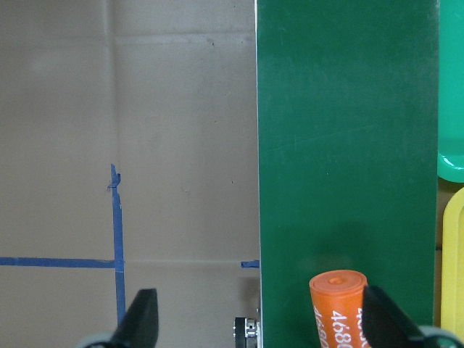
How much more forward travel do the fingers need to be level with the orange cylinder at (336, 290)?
0.076 metres.
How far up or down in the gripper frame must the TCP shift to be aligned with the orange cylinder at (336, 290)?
0.031 metres down.
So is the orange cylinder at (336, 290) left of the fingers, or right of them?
Right.
